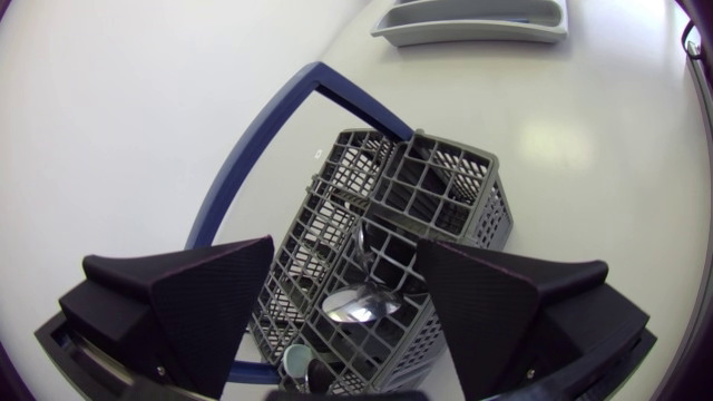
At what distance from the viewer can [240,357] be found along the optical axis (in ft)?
1.25

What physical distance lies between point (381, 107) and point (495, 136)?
0.18 m

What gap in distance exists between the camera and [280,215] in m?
0.47

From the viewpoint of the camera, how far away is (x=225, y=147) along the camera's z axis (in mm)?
622

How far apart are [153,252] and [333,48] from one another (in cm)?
79.1

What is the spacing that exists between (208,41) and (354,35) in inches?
15.65

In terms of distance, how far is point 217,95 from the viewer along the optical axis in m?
0.57

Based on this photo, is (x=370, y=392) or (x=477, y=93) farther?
(x=477, y=93)

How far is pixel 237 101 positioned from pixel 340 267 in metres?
0.60

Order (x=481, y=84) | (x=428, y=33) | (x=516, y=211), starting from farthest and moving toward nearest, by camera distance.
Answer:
1. (x=428, y=33)
2. (x=481, y=84)
3. (x=516, y=211)

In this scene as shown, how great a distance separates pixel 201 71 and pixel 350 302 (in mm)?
653

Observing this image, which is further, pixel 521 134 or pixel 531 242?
pixel 521 134

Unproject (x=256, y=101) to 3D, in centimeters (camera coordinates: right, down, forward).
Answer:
(-24.6, -22.0, 64.3)

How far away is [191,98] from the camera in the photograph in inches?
20.93

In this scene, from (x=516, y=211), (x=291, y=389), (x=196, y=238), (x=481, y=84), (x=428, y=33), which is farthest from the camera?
(x=428, y=33)

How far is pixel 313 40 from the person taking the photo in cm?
68.8

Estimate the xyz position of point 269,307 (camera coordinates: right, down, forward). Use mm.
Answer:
(-70, 114, 201)

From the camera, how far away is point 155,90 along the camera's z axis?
0.47m

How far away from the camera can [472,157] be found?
135 millimetres

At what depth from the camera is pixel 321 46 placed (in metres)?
0.71

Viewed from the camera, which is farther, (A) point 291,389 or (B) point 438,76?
(B) point 438,76

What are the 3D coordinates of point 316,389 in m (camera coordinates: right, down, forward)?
(-0.018, 0.132, 0.120)

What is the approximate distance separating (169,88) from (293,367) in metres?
0.65
